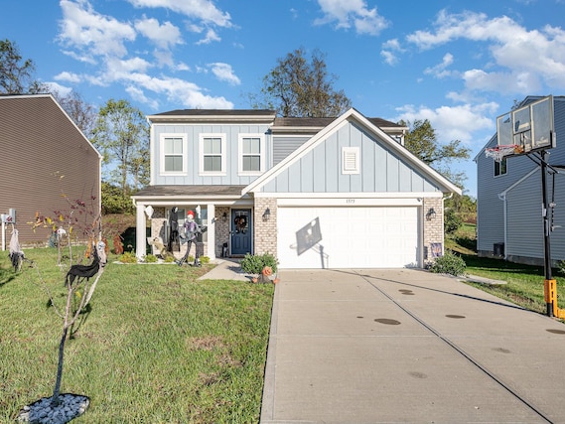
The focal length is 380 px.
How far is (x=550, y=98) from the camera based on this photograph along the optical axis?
7.08 metres

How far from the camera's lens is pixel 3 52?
3332 cm

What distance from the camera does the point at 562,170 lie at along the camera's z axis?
14579mm

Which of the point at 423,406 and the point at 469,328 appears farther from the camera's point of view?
the point at 469,328

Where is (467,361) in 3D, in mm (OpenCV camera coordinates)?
(2336, 1895, 4791)

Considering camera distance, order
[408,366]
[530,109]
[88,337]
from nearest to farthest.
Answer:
[408,366], [88,337], [530,109]

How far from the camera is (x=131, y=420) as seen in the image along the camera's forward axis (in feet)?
11.3

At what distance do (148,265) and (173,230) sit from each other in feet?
9.81

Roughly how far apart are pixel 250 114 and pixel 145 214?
6092 mm

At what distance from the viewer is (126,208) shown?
30486 mm

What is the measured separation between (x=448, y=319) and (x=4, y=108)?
2035 cm

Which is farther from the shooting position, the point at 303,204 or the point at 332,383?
the point at 303,204

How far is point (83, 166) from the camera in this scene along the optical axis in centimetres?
2360

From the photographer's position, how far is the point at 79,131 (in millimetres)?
23324

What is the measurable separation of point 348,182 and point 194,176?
22.9 feet

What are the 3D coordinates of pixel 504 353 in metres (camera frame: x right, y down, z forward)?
(3.02, 1.91, 5.13)

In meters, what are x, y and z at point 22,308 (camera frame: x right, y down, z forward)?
(-4.97, 1.84, 7.46)

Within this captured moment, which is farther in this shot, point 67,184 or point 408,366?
point 67,184

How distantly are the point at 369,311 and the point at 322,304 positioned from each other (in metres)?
1.04

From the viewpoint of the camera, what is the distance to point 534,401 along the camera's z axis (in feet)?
12.3

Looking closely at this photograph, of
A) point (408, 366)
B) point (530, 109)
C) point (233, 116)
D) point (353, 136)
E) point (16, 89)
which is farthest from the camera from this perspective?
point (16, 89)

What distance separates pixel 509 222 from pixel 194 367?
18.7 metres

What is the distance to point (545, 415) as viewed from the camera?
3476mm
